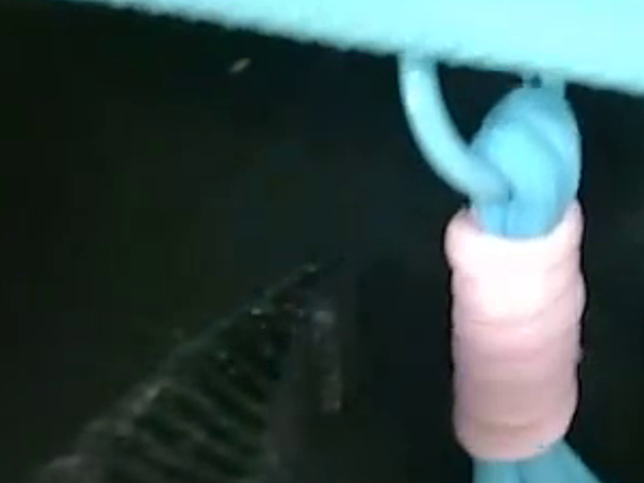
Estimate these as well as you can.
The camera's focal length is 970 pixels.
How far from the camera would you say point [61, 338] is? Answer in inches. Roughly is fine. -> Maybe 5 inches.
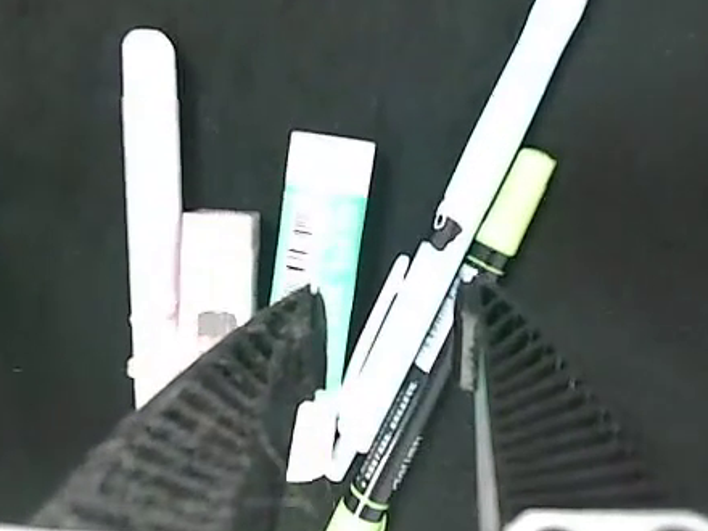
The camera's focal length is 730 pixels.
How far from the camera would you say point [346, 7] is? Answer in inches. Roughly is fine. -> Maybe 7 inches.
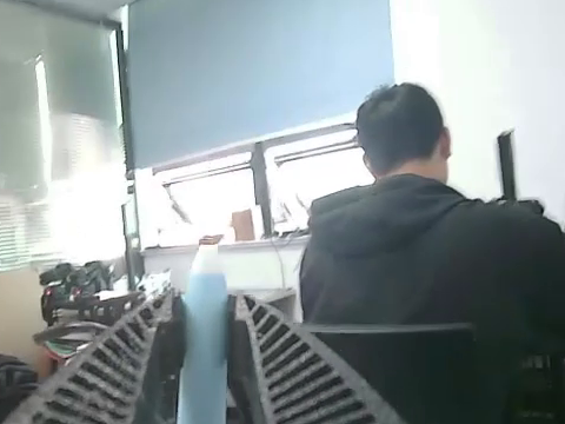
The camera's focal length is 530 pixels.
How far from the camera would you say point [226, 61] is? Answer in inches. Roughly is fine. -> Maybe 98 inches.
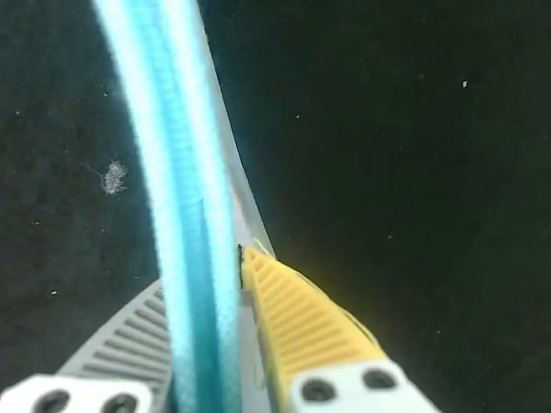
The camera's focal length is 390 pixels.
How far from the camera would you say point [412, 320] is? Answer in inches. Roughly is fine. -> Maybe 9 inches.
